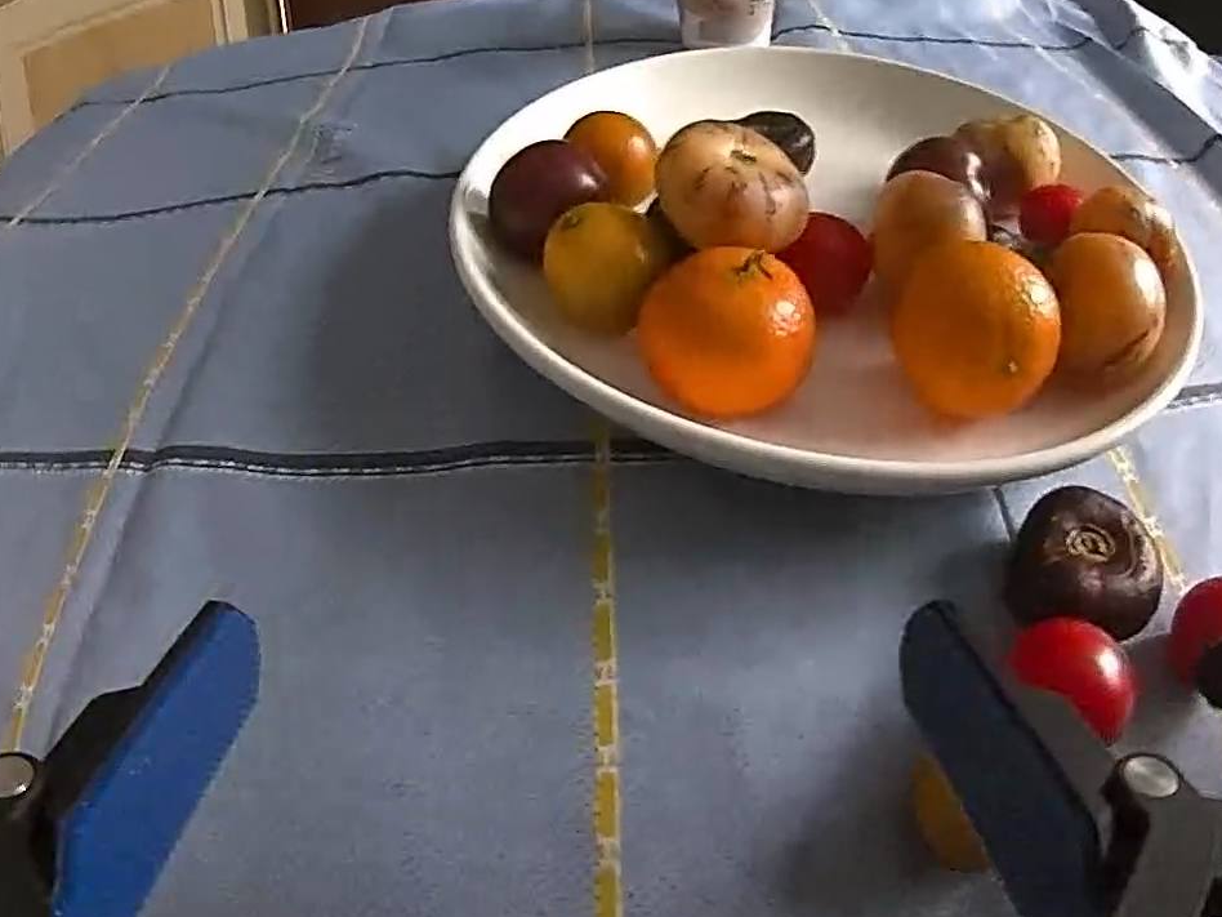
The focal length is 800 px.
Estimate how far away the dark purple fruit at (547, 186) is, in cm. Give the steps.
Real span ≈ 3.9 cm
Endpoints: (496, 236), (584, 151)
Apparent span = √((584 − 496)² + (236 − 151)²) = 122 px
Distance = focal length × real span / apparent span = 800 × 3.9 / 122 = 25.6 cm
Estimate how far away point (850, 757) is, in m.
0.149
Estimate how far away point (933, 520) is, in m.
0.190
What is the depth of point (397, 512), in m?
0.207
